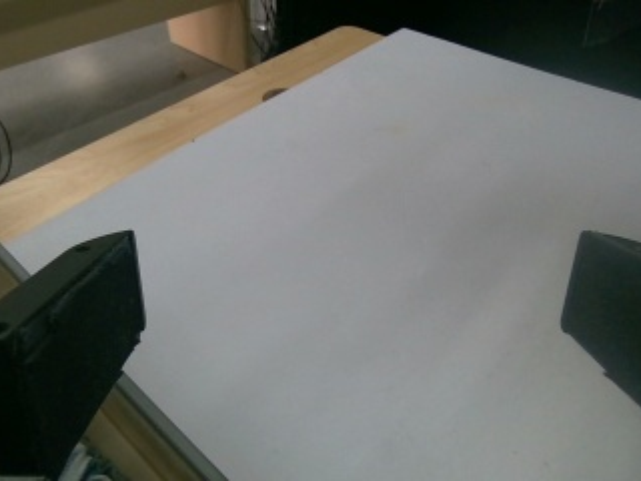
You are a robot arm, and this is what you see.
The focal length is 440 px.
> How much distance lies between the white sheet at (383, 201) and the surface at (525, 409), point to point?
A. 42 millimetres B. 89 millimetres C. 188 millimetres D. 397 millimetres
C
> How much distance lies between the surface at (295, 111) and the surface at (329, 173), point to point?
A. 54 millimetres B. 455 millimetres C. 224 millimetres D. 110 millimetres
D
> How much distance lies between the surface at (253, 261) and the surface at (29, 133), point to point?
A. 940 millimetres B. 1725 millimetres C. 3166 millimetres D. 513 millimetres
B
> How much distance lies between the surface at (503, 173) and the surface at (345, 123), point to point?
A. 163 millimetres B. 259 millimetres
A
> From where this photo was taken, how far away is the surface at (295, 111)?
A. 319 millimetres B. 466 millimetres
B
